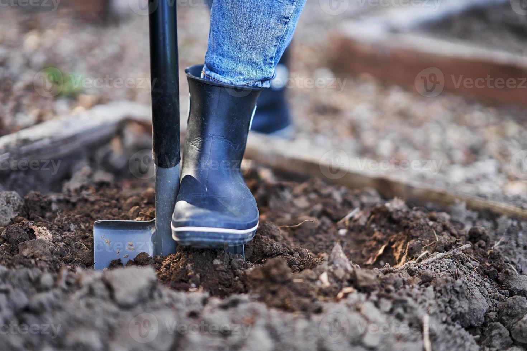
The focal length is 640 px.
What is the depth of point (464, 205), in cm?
109.2
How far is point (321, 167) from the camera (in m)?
1.200
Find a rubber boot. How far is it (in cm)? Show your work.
Pixel: (216, 166)
Edges: (213, 246), (219, 82)
Apparent size = sqrt((219 - 213)^2 + (246 - 82)^2) = 164 px
Physical size ≈ 22.6 cm
Distance from the camera = focal length * physical size / apparent size = 640 * 22.6 / 164 = 88.2 cm
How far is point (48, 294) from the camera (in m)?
0.732
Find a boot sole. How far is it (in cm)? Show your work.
Pixel: (212, 236)
Edges: (171, 236), (254, 236)
Apparent size = 254 - 171 = 83 px
Physical size ≈ 10.5 cm
Distance from the camera = focal length * physical size / apparent size = 640 * 10.5 / 83 = 81.0 cm
